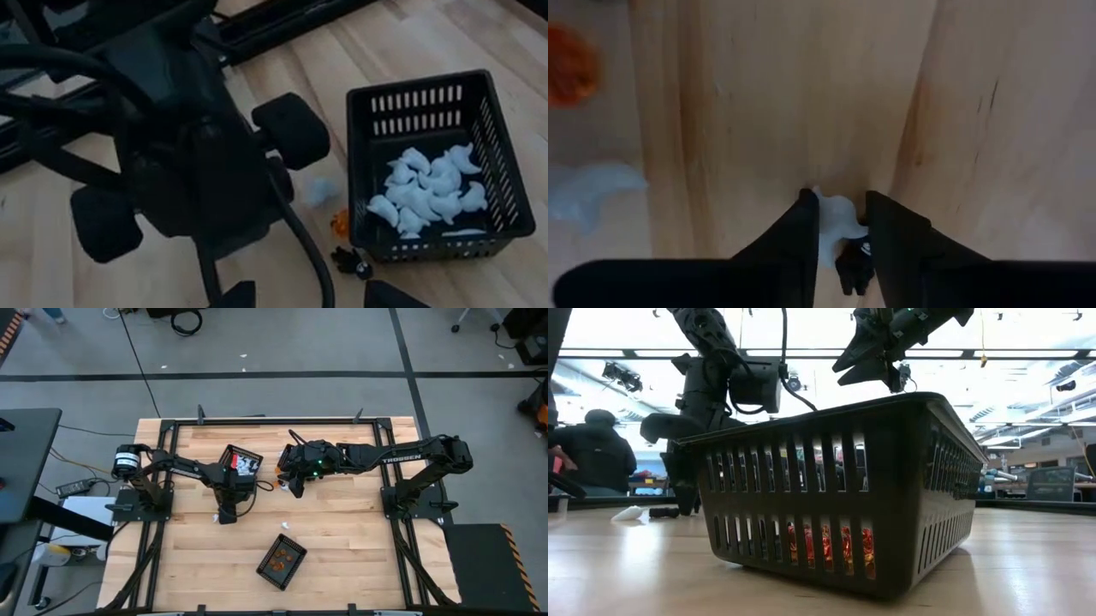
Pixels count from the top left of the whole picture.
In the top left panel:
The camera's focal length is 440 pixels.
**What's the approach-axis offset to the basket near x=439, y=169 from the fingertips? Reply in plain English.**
The approach-axis offset between the TCP and the basket near x=439, y=169 is 251 mm.

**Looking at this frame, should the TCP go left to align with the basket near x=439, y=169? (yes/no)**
no

